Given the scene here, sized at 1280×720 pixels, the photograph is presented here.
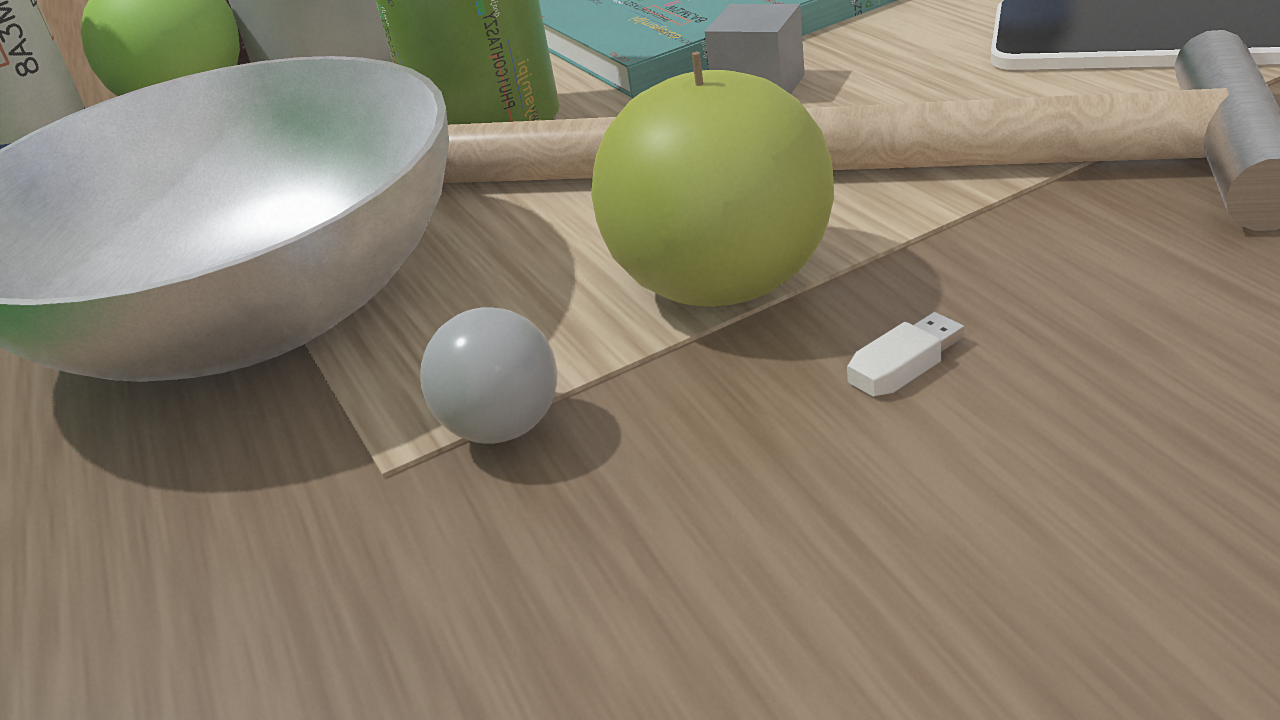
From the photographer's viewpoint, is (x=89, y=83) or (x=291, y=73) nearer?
(x=291, y=73)

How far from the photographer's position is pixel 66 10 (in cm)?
83.3

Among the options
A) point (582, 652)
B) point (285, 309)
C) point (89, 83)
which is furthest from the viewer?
point (89, 83)

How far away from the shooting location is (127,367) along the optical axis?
35.8 cm

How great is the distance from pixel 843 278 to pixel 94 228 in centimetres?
29.4

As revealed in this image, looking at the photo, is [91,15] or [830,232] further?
[91,15]

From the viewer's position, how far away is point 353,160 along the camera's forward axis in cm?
47.6

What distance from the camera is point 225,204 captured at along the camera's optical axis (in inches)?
19.01

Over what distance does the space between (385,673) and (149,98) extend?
0.975ft

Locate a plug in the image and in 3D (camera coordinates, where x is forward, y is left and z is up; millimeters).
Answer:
(902, 354), at (346, -78, 2)

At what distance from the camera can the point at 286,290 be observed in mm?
350

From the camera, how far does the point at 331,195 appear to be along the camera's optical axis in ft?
1.565

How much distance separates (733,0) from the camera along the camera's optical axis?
1.945ft

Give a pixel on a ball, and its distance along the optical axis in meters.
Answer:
(488, 375), 0.324 meters

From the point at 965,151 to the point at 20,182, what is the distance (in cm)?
36.0

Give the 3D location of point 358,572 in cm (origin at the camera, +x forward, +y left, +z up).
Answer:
(31.6, 7.7, -5.8)

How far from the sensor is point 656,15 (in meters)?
0.591

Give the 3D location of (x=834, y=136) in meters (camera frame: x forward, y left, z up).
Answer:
(0.443, -0.074, 0.085)
